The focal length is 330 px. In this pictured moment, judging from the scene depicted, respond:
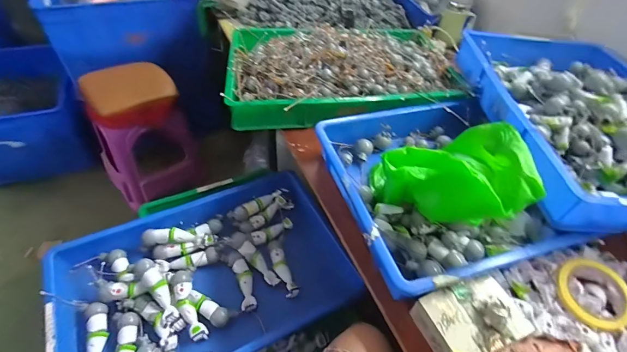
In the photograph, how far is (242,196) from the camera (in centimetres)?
86.2

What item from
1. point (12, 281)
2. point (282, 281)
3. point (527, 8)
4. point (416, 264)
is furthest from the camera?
point (12, 281)

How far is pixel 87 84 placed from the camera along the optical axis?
4.010 feet

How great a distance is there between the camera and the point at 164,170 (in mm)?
1428

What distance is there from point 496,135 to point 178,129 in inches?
49.64

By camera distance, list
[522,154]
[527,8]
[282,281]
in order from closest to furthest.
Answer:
[522,154]
[282,281]
[527,8]

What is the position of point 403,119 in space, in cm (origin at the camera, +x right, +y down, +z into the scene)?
(19.3, -12.1, 70.6)

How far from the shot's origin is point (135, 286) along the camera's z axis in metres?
0.66

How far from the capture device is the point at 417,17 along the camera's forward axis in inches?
43.60

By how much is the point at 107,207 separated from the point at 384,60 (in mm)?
1408

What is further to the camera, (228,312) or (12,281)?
(12,281)

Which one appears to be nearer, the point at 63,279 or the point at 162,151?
the point at 63,279

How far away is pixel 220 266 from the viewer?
734 mm

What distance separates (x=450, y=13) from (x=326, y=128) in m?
0.70

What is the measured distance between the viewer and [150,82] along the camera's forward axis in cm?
126.6

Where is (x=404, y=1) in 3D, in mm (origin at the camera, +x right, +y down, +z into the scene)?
(319, -610, 1149)

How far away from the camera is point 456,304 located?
0.45 m

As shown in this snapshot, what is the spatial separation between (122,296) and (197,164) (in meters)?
0.90

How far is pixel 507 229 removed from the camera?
52.8 centimetres

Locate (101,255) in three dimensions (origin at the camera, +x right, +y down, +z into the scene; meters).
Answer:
(-0.463, 0.173, 0.719)

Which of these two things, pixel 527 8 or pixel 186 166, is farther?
pixel 186 166

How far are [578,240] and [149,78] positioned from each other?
1374 millimetres

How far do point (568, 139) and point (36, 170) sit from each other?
6.740 ft
